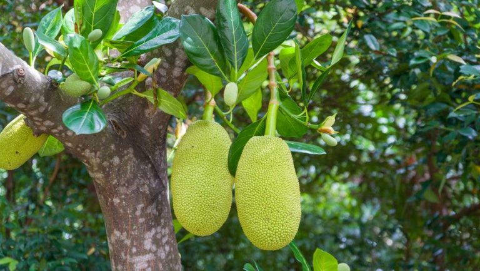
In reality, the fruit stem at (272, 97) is two centimetres wide.
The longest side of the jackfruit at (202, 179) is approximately twenty-seven centimetres.
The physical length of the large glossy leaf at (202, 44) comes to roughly seventeen centimetres.
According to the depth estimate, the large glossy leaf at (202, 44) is one hundred ninety-five centimetres from the camera.
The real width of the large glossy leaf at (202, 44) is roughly eight centimetres.
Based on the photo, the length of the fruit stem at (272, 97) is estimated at twenty centimetres.
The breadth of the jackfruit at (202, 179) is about fourteen centimetres.
